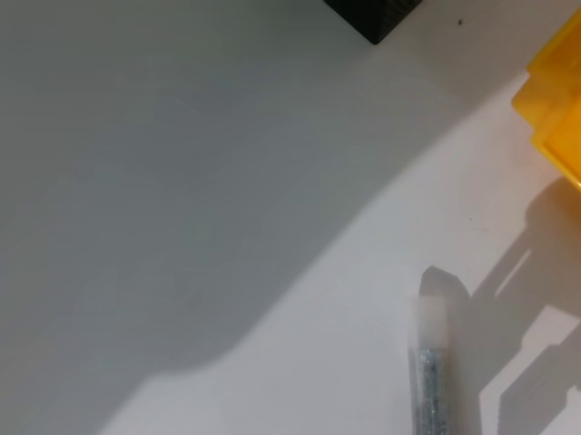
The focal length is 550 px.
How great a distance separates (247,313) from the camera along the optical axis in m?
0.210

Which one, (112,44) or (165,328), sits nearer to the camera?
(165,328)

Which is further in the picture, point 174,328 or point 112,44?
point 112,44

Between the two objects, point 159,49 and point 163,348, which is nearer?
point 163,348

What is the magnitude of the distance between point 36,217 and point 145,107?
62mm

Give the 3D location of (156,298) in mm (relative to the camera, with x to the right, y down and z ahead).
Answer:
(-54, 31, 213)

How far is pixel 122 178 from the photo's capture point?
0.224 m

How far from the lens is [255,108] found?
22.9cm

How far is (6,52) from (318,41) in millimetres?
134

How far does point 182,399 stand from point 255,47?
0.477 feet

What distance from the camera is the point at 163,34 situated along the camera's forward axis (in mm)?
238

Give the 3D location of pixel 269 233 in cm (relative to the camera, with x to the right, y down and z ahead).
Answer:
(-1.1, 0.6, 21.7)

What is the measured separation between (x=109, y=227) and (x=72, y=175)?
0.091ft

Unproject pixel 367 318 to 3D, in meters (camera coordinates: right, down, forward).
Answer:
(0.027, 0.038, 0.208)

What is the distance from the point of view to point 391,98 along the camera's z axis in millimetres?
227

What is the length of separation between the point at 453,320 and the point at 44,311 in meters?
0.156

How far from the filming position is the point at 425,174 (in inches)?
8.65

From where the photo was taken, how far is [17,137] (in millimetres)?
230

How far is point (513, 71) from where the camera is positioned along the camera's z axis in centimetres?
22.8

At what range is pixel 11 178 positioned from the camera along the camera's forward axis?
0.226m

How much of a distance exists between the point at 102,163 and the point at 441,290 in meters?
0.144
